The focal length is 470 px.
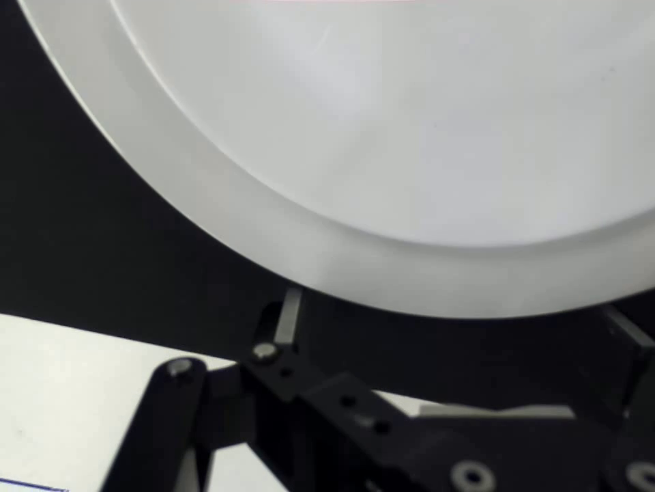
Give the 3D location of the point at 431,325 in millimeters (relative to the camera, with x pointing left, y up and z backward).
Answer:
(-40, -30, -177)

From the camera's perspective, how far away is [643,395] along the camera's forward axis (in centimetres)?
9.1

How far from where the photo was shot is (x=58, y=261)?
0.601 feet

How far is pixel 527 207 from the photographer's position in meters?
0.138

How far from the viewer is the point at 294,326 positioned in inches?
5.08

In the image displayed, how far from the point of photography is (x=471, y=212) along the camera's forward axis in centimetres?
14.0

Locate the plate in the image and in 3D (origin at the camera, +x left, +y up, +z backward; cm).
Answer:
(424, 136), at (-2.9, 3.2, -13.6)

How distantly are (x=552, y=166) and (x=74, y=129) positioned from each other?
154 millimetres

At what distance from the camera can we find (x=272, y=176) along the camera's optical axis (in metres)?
0.143

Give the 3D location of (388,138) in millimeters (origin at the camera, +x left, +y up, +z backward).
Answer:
(-18, 32, -137)

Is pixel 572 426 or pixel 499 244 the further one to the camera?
pixel 499 244

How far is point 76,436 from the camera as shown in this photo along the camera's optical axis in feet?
0.735

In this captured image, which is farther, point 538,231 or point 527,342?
point 527,342

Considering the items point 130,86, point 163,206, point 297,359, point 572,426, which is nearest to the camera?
point 572,426

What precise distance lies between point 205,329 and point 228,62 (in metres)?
0.104

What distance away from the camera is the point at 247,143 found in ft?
0.463

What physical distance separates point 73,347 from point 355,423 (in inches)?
6.41

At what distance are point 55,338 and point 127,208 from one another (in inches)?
2.90
